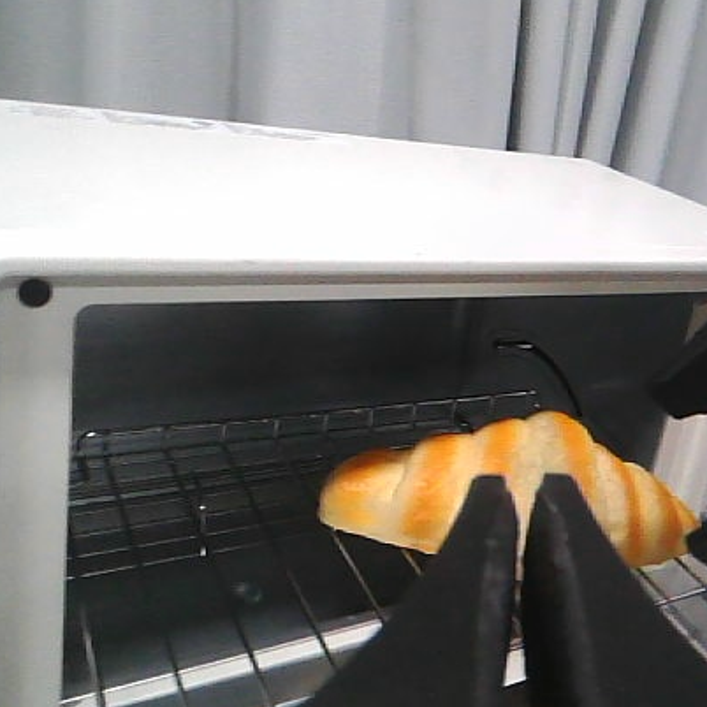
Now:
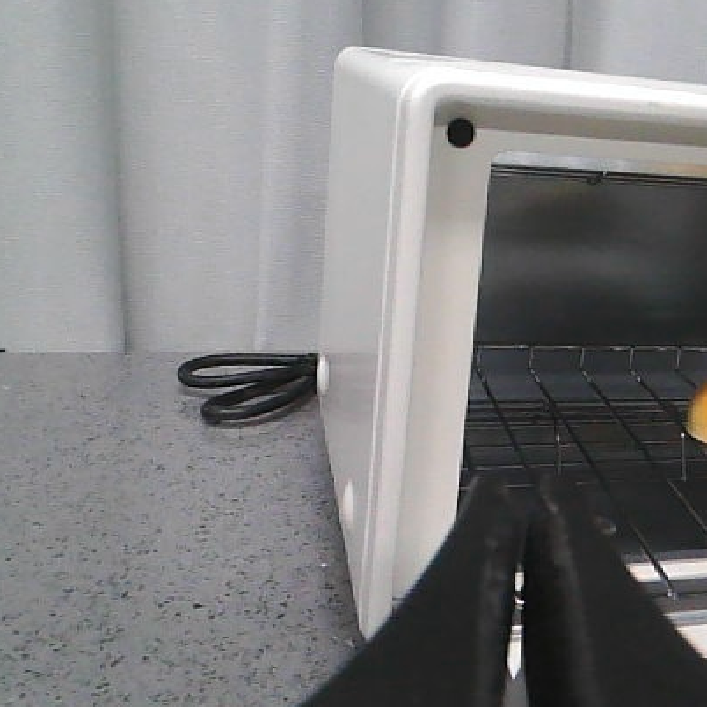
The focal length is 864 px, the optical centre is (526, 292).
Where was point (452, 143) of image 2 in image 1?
[25, 303]
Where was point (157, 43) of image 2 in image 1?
out of view
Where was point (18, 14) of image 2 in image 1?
out of view
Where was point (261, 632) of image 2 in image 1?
out of view
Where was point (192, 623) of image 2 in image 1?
out of view
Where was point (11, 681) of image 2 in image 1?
out of view
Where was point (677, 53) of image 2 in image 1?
[346, 82]
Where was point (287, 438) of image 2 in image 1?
out of view
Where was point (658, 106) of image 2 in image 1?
[255, 258]
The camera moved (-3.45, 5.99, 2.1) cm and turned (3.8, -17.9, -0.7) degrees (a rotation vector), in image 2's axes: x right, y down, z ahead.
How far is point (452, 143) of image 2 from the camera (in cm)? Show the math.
Match in image 1: (25, 303)
Lens distortion: small
With the camera's turn undone = (25, 303) rotated by (-3.8, 17.9, 0.7) degrees = (338, 352)
Shift in y = 352 − 143 = 209 px
Pixels from centre = 352 − 292 = 60 px
Depth = (focal length × move down − pixels from centre × move ahead) ÷ shift = (864 × 5.99 − 60 × 2.1) ÷ 209 = (5175.36 − 126) ÷ 209 = 5049.36 ÷ 209 = 24.2 cm
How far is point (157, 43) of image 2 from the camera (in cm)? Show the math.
Match in image 1: out of view, so can't triangulate
Depth by eye ≈ 55.2 cm
